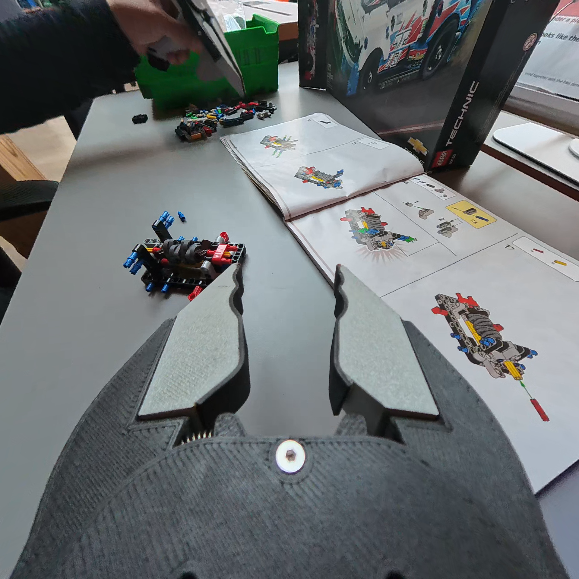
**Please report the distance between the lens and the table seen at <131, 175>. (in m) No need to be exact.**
Close to 0.36 m.

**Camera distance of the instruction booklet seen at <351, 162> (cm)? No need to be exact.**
33 cm or so.

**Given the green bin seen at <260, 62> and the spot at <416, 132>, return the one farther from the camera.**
The green bin seen at <260, 62> is deeper.

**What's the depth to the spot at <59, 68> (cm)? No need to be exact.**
Roughly 33 cm from the viewpoint.

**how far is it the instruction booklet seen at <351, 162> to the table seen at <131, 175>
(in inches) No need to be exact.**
Somewhere around 13 in.

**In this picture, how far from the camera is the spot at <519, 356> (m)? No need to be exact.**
Depth: 0.16 m.

